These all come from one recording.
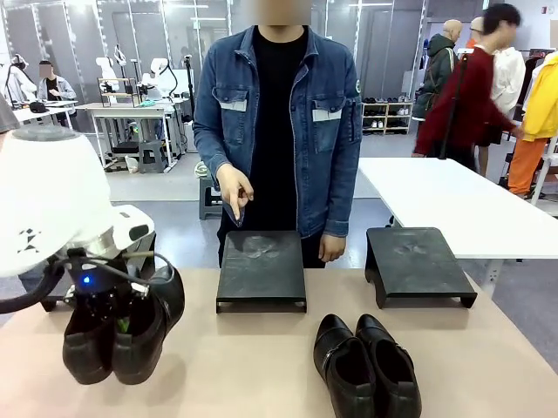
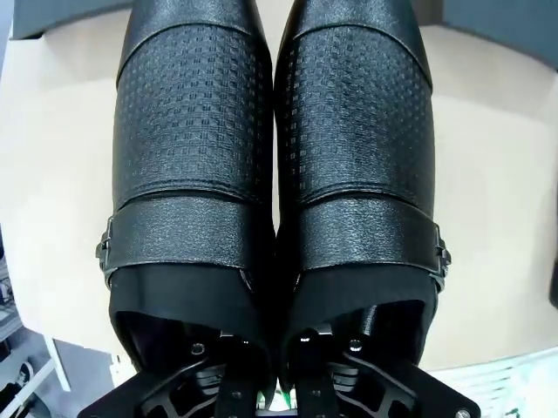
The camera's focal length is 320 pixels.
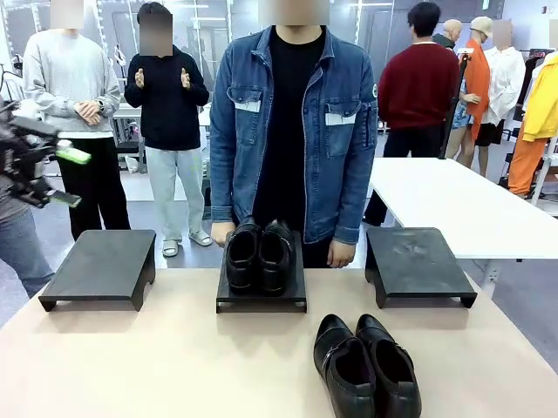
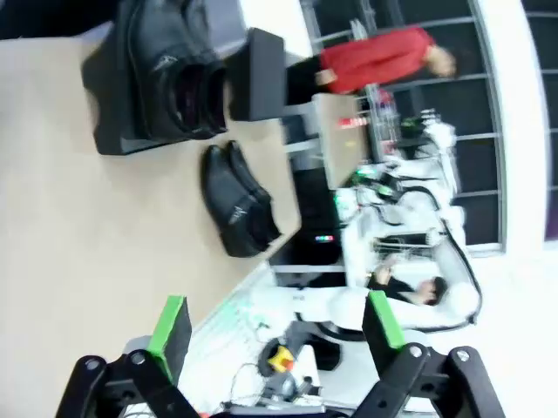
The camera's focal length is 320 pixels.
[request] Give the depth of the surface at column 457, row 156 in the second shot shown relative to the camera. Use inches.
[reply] 11.2 inches
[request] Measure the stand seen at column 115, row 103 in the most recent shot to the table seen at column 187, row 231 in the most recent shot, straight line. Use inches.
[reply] 12.1 inches
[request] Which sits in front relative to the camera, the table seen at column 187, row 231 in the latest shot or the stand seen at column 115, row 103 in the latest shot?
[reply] The stand
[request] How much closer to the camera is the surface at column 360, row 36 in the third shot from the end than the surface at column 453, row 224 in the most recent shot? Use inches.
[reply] 31.8 inches
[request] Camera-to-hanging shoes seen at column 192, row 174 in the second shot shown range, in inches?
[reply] 4.2 inches
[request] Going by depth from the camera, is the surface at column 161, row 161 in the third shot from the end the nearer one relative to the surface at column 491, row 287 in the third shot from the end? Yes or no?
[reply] Yes
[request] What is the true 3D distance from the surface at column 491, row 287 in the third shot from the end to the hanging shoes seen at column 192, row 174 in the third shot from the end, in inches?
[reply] 14.4 inches
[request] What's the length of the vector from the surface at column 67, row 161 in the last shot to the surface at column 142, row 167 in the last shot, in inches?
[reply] 5.9 inches
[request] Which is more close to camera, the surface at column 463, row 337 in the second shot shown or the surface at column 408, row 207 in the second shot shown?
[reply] The surface at column 408, row 207 in the second shot shown
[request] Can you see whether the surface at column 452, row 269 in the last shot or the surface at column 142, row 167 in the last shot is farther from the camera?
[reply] The surface at column 452, row 269 in the last shot
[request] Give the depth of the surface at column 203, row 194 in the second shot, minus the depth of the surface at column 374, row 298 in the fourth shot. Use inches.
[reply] -0.8 inches
